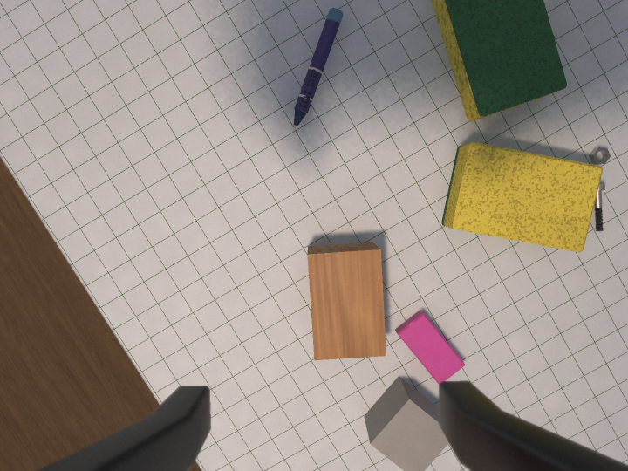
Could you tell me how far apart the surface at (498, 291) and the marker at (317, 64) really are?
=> About 9.6in.
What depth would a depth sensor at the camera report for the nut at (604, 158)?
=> I'd estimate 16.1in.
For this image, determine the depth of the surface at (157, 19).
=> I'd say 15.7in.
